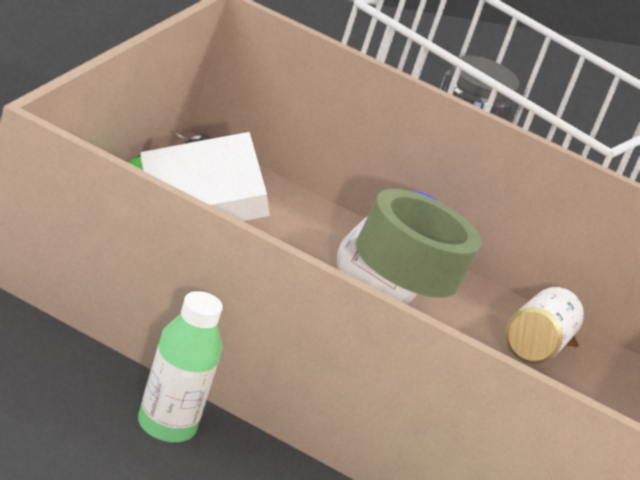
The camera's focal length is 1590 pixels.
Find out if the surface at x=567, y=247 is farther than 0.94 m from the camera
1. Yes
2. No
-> 1
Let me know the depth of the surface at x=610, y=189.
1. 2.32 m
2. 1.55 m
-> 2
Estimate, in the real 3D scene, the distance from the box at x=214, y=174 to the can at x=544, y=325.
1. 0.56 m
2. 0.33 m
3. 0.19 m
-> 2
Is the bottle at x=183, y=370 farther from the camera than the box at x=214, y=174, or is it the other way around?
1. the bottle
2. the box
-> 2
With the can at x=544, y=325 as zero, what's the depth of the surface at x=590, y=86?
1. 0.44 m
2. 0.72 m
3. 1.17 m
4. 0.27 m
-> 2
